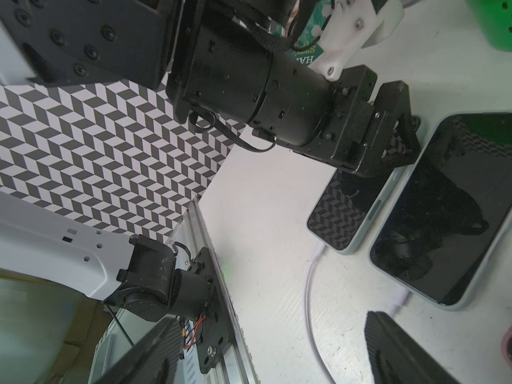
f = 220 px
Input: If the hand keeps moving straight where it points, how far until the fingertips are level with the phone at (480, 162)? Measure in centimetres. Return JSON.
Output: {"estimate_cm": 10.0}
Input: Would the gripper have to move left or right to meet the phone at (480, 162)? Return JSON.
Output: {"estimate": "right"}
